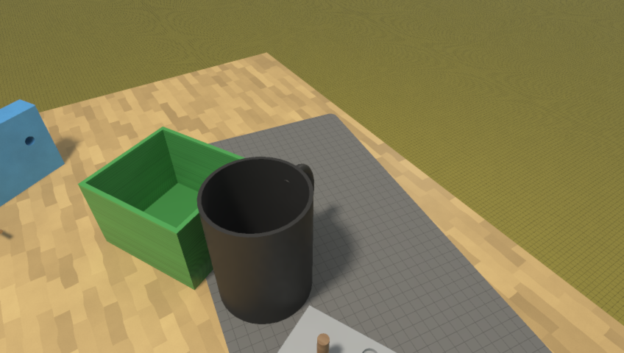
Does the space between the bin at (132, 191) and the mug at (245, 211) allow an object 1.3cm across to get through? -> no
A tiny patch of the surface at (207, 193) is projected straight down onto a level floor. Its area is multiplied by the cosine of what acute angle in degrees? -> roughly 90 deg
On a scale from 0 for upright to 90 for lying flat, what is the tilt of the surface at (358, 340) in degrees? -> roughly 90 deg
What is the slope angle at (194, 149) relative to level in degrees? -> roughly 90 deg
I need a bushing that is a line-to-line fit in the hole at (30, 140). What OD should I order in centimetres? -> roughly 1.1cm
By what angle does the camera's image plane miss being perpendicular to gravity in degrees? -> roughly 48 deg
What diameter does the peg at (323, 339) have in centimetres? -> roughly 0.9cm
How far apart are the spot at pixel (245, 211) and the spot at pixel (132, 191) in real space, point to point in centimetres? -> roughly 13.1cm
